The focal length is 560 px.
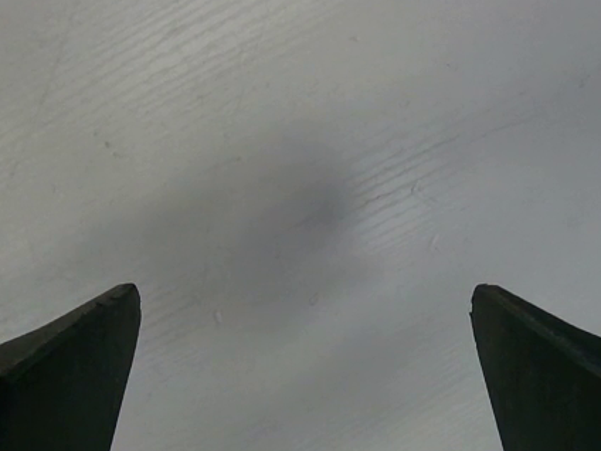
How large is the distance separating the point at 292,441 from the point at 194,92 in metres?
0.148

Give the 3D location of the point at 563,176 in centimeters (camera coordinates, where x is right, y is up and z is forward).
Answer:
(10.8, 2.0, 22.5)

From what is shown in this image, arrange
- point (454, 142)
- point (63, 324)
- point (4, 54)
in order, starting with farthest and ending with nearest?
point (454, 142) → point (4, 54) → point (63, 324)

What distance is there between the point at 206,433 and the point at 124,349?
0.110 metres

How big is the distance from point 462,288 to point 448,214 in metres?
0.032

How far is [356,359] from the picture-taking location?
0.232 meters

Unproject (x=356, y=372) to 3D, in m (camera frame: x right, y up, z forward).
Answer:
(0.024, -0.061, 0.234)

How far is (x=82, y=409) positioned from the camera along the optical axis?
11.3 centimetres

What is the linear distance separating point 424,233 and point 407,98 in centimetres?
5.4

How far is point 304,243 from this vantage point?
22.0 centimetres

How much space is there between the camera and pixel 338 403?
0.774ft

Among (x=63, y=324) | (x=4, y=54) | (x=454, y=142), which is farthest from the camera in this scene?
(x=454, y=142)

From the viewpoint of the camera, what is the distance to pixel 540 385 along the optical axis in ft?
0.343

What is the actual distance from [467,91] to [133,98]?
4.94 inches

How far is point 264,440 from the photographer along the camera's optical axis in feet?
0.774

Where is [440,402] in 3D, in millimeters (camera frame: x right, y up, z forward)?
(61, -77, 241)

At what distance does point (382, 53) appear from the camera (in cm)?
20.8

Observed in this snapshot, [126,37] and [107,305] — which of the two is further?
[126,37]

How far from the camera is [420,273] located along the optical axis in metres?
0.227

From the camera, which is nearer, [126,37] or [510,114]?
[126,37]

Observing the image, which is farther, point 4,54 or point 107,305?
point 4,54

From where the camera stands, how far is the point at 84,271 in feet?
0.698
